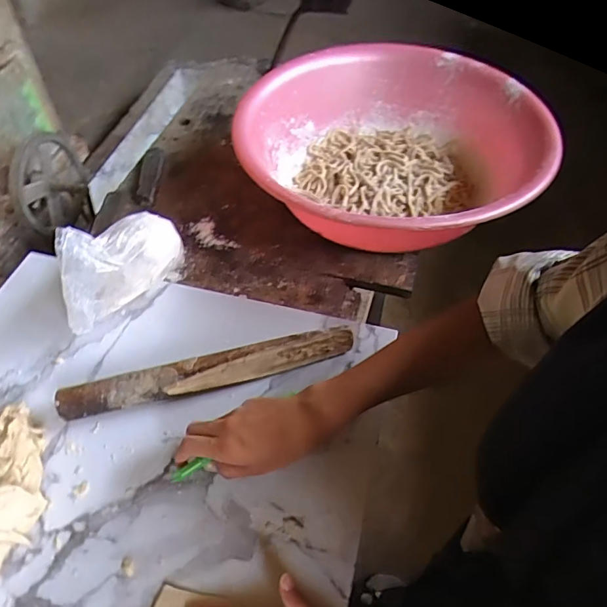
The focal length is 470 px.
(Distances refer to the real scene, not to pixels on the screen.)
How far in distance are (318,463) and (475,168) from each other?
50.4 cm

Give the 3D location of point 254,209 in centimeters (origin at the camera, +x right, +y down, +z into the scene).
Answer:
(-7.2, -13.7, 67.7)

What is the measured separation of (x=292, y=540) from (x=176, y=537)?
10.4 cm

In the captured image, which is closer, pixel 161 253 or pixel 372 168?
pixel 161 253

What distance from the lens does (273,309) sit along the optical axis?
57.1cm

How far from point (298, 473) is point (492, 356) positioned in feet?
0.69

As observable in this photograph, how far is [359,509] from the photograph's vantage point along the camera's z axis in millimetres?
430

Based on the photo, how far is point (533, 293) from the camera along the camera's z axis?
0.36 meters

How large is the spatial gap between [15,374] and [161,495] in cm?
22.8

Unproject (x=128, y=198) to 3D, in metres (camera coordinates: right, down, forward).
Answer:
(-0.260, -0.156, 0.692)

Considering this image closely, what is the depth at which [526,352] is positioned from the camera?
0.38 metres

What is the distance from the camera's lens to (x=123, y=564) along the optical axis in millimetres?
404

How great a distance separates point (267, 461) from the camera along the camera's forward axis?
1.305 feet

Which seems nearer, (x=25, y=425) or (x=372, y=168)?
(x=25, y=425)

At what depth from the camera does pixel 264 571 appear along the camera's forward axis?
1.310ft

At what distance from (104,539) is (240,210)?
444 mm

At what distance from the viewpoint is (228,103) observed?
87.6 centimetres

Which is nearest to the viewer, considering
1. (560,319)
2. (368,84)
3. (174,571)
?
(560,319)

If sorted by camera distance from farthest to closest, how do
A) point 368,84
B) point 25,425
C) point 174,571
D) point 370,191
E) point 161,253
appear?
point 368,84, point 370,191, point 161,253, point 25,425, point 174,571

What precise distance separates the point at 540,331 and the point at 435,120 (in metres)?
0.53

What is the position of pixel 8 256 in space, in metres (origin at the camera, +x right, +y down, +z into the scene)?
(-0.581, -0.092, 0.919)

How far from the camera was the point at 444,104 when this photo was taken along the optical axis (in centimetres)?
75.6

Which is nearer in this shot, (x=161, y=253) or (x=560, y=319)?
(x=560, y=319)
